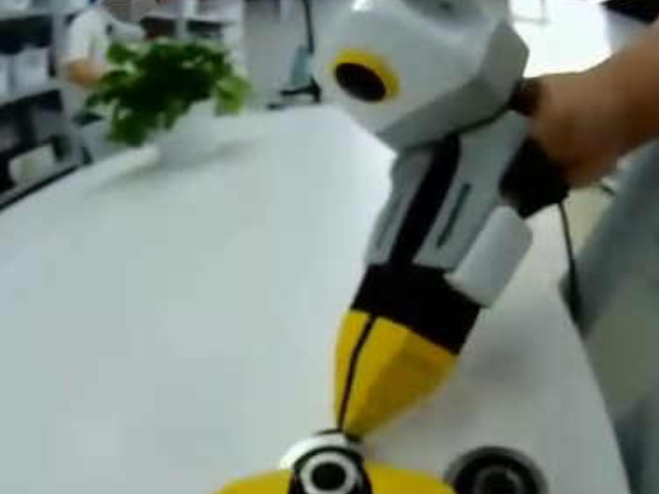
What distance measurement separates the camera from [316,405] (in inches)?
6.52

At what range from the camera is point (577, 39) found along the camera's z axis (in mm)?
3563

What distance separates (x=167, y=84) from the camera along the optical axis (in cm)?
63.6

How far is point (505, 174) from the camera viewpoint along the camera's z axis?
112 millimetres

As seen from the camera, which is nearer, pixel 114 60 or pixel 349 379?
pixel 349 379

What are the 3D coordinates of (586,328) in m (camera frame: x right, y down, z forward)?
(0.182, 0.051, 0.214)

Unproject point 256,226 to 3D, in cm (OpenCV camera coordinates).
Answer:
(-7.4, -2.1, 37.5)

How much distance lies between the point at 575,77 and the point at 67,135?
312.9 centimetres

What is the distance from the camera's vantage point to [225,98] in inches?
29.33

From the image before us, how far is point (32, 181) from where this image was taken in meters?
1.764

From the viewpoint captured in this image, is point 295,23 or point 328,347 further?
point 295,23

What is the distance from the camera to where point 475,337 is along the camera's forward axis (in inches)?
7.94

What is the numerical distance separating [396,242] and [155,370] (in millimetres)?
153

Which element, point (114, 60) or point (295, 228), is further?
point (114, 60)

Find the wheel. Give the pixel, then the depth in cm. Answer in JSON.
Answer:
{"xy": [328, 477], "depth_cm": 11.2}

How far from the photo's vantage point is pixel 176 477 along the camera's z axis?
0.128 m

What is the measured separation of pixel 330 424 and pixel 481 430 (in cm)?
7.0

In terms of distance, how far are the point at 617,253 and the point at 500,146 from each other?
167 millimetres
